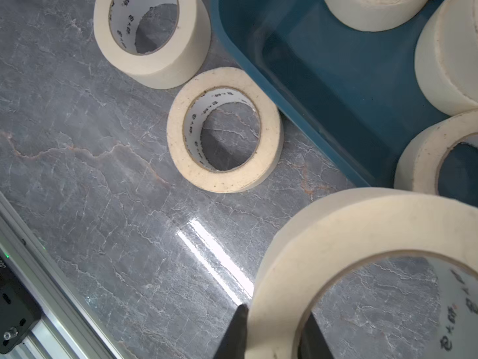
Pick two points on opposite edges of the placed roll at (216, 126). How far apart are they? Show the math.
Physical span ~ 12.0 cm
Edges: (181, 89), (265, 178)
Apparent span = sqrt((265 - 181)**2 + (178 - 89)**2) = 122 px
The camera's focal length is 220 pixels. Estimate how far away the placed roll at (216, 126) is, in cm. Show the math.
Distance = focal length * physical span / apparent span = 220 * 12.0 / 122 = 21.6 cm
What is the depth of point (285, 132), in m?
0.248
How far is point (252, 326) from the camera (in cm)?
8.1
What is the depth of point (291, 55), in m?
0.243
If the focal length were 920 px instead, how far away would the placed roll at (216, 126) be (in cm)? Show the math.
Distance = focal length * physical span / apparent span = 920 * 12.0 / 122 = 90.5 cm
